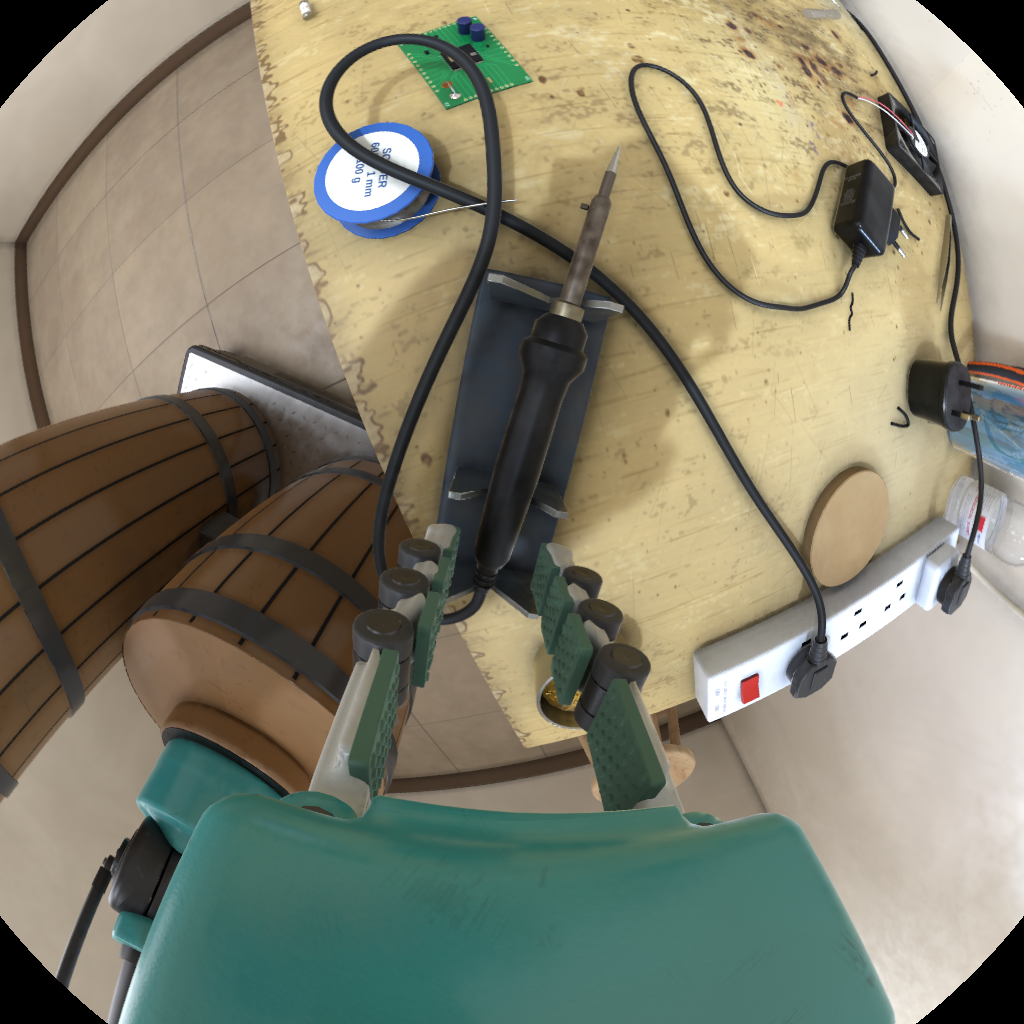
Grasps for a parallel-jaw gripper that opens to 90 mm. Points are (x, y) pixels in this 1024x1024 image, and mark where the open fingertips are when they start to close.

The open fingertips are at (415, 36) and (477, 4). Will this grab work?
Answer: No

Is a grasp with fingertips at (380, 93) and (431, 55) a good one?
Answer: No

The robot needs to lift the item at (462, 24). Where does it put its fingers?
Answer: [[448, 45], [492, 24]]

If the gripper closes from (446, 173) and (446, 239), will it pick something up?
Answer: Yes

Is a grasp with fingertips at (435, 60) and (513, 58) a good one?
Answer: No

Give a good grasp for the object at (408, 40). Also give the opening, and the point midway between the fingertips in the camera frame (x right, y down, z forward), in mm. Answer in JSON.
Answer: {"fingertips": [[433, 296], [522, 285]], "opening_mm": 39, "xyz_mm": [-15, -97, 153]}

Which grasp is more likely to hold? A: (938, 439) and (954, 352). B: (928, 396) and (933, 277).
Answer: A

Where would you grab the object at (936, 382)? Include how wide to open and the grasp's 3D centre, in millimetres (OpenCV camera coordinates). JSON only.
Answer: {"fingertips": [[942, 442], [950, 346]], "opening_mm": 71, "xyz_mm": [311, -83, 145]}

